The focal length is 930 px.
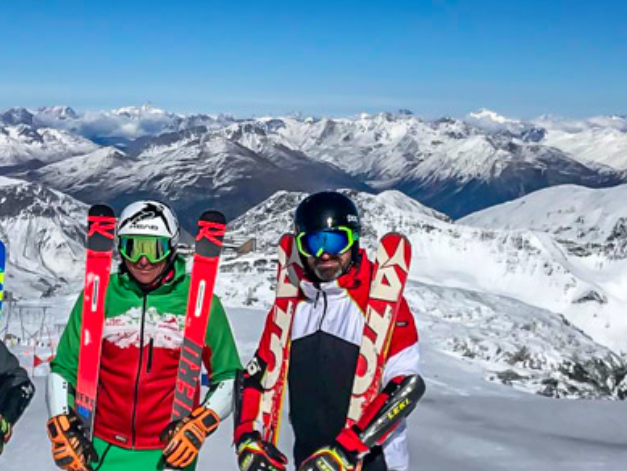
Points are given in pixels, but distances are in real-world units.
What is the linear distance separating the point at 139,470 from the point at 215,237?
1707 millimetres

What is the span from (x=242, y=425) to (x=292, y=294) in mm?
937

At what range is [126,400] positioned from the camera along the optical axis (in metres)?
6.31

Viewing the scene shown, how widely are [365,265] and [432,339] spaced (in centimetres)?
6852

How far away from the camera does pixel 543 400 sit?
26005mm

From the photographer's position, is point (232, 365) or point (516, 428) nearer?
point (232, 365)

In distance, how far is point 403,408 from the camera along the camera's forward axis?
19.8 feet

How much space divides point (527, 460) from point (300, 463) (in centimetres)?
1105

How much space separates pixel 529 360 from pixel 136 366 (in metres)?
73.6

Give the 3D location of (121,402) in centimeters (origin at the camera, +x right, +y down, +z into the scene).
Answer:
(-133, 116, 631)

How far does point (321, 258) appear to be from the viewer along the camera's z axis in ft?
20.0

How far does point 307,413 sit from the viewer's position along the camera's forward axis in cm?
623

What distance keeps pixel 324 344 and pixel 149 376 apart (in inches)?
48.9

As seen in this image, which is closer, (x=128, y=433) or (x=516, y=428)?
(x=128, y=433)

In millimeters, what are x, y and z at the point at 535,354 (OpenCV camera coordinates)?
(18705, 10154, 79108)

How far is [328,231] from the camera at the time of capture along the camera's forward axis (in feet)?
19.8

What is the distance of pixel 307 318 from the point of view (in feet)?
20.5

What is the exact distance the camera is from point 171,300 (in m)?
6.40

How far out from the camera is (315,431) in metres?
6.23

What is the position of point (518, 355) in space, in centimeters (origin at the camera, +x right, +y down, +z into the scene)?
(1689, 1010, 7757)
